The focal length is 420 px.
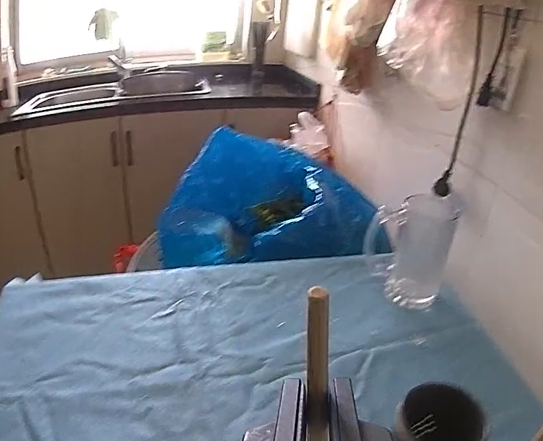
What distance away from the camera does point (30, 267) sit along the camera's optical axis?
1.55 m

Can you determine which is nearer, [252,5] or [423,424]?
[423,424]

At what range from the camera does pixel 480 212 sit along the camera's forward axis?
70.5cm

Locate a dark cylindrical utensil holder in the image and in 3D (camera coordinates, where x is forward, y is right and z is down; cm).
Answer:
[442, 428], at (33.4, 15.7, 19.1)

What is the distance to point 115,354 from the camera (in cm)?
47.7

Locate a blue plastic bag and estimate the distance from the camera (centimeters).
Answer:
(252, 207), 93.1 centimeters

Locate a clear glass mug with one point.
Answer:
(414,255)

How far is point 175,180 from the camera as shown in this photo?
1546 millimetres

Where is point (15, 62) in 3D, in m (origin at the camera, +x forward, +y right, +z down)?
(1.727, -1.283, -0.827)

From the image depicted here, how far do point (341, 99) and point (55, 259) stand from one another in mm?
1247

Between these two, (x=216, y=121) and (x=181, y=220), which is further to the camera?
(x=216, y=121)

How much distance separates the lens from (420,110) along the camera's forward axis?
0.88 metres

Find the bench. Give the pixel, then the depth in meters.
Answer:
[115, 385], 0.433 meters

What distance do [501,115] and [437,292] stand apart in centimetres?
32.8

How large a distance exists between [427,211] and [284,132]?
1.05 meters

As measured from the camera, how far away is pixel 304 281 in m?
0.63

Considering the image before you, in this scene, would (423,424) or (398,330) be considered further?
(398,330)

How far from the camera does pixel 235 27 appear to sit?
1.91 meters

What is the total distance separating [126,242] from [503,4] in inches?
58.37

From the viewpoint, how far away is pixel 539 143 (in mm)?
551

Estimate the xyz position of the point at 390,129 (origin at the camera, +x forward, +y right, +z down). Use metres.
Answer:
(1.025, 0.293, -0.236)
